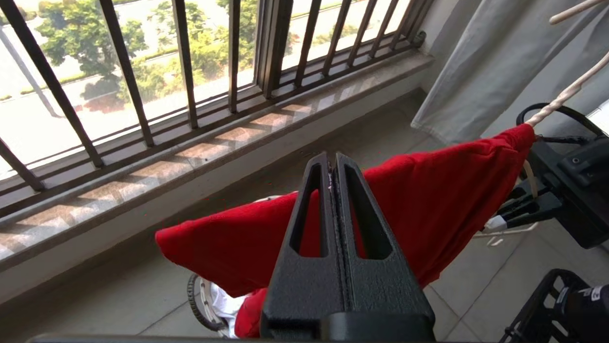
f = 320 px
The surface at (270, 60) sits 0.936 m from the camera.
The camera sees the surface at (221, 168) at a depth of 1.014 m.
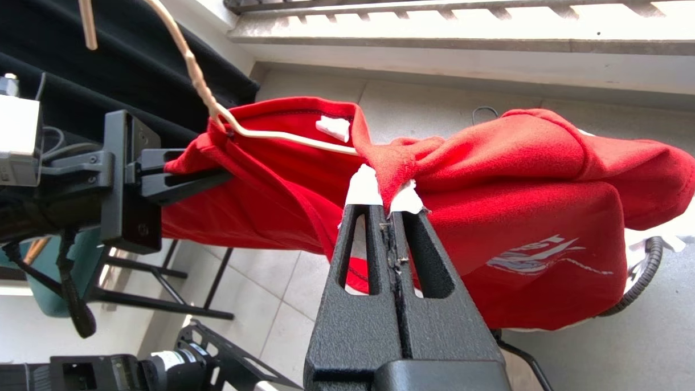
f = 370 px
The surface at (21, 216) sits 0.268 m from the camera.
The camera sees the surface at (459, 104) at a depth of 1.119 m.
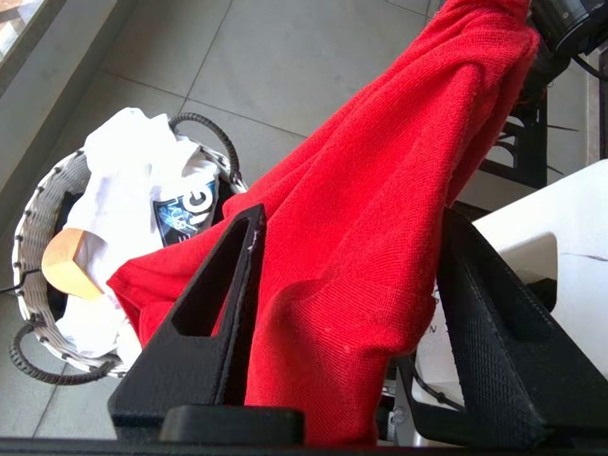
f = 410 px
The surface at (144, 175) sits 0.655 m from the camera.
The camera sees the surface at (167, 93) at a depth of 1.121 m.
